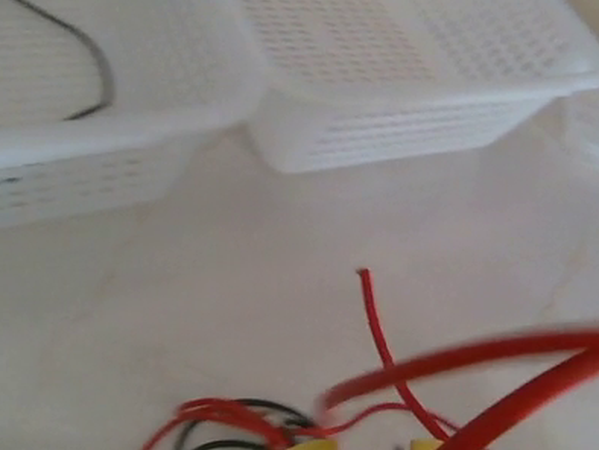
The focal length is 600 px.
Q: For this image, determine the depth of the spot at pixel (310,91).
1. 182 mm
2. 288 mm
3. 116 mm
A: 2
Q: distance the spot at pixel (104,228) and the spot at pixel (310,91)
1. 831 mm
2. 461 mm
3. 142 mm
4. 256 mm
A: 3
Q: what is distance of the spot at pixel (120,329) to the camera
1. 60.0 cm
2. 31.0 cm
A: 2
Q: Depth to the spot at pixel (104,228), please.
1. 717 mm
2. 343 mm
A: 2
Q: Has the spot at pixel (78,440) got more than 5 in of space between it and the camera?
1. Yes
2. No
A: 1
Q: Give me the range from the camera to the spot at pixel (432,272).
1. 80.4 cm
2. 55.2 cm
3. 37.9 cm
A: 3
